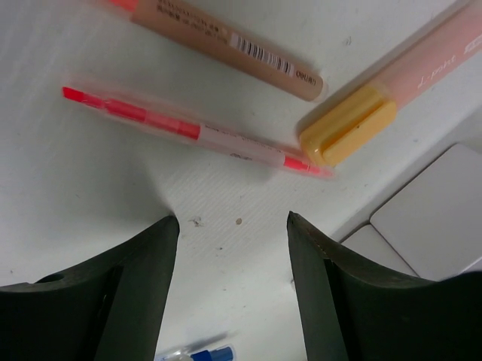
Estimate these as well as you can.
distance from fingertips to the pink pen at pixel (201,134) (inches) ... 1.9
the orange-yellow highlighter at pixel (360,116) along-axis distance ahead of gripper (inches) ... 1.2
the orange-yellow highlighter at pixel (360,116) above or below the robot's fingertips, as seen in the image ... above
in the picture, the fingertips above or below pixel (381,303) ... above
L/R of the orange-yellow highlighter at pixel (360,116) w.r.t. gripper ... right
